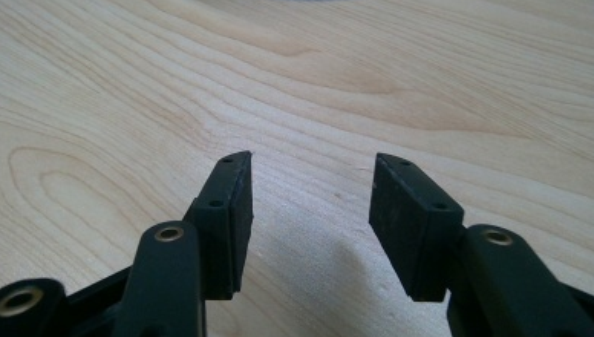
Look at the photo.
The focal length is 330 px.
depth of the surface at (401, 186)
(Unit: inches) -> 3.4
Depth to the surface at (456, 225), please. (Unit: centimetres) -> 7.3
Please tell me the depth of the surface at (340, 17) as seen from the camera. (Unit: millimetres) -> 195
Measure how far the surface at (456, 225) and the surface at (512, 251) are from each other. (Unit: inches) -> 0.4
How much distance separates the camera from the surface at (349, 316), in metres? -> 0.111
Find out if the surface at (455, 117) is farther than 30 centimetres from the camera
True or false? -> false
